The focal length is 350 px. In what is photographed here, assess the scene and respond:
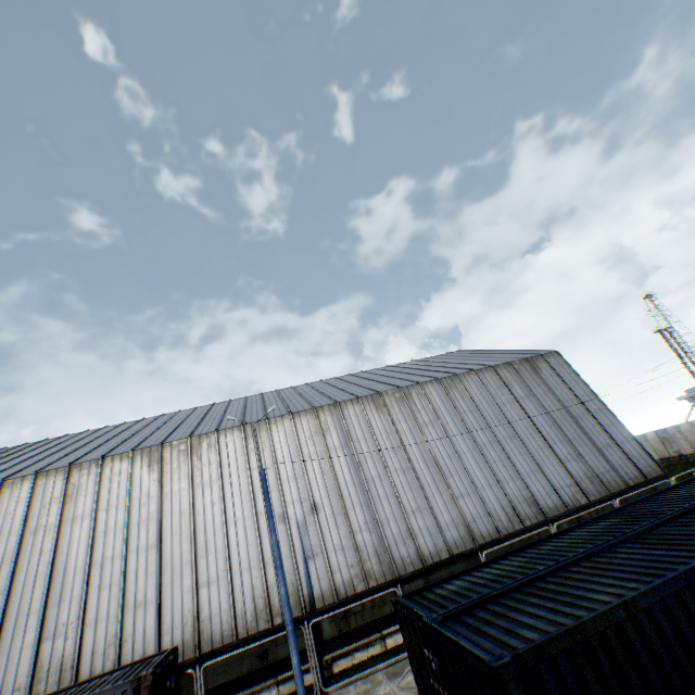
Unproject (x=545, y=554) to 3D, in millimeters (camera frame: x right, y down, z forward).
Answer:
(5151, 5376, 9031)

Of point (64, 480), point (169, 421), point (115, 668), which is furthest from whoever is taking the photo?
point (169, 421)

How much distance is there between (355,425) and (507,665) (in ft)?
53.9

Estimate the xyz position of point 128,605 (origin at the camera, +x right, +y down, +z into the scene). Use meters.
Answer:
(-9.21, 10.85, 14.62)

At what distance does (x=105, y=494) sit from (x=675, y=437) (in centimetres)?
4853

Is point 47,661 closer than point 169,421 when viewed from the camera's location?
Yes

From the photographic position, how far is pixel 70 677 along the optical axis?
1313 centimetres

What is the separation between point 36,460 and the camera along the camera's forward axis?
20734mm

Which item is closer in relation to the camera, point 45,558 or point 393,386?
point 45,558

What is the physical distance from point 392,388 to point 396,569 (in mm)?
10345

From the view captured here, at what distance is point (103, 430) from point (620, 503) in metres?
35.8

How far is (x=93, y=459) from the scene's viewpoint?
1833 centimetres

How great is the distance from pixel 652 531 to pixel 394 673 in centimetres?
962

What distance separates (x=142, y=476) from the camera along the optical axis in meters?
18.0

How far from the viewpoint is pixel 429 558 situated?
16656 millimetres

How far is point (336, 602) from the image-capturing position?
15078 millimetres

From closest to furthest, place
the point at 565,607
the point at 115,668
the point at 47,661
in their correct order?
the point at 565,607 < the point at 115,668 < the point at 47,661

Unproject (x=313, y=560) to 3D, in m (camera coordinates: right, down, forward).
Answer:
(-1.59, 9.95, 16.20)

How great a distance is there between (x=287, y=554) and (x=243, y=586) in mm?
2177

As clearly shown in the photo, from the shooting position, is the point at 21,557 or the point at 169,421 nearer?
the point at 21,557

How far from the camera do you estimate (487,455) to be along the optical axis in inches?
800

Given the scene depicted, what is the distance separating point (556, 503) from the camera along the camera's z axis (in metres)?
18.9

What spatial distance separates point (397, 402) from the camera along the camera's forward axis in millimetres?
22188
